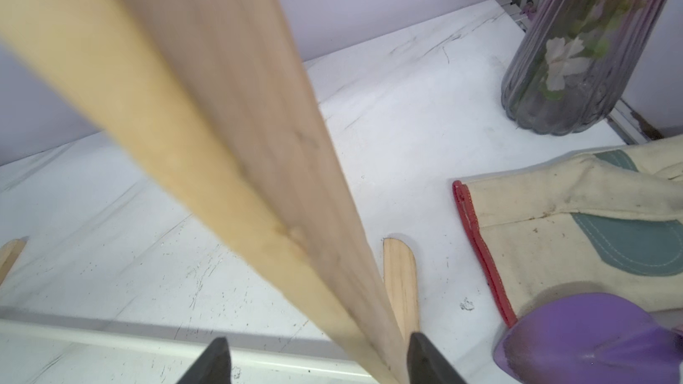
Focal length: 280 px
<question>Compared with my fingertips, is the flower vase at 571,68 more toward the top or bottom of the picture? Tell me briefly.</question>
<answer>The flower vase at 571,68 is closer to the top edge than the fingertips.</answer>
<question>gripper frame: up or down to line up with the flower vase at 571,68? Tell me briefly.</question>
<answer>It's up in the gripper's frame.</answer>
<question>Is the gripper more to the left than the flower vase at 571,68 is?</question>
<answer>Yep</answer>
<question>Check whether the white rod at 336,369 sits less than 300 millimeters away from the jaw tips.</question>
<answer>Yep</answer>
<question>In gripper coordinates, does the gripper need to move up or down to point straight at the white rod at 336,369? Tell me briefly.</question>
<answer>Go down.</answer>
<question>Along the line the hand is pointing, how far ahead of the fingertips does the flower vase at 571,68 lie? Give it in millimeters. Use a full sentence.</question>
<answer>The remaining forward travel before the fingers are even with the flower vase at 571,68 is 208 millimeters.</answer>
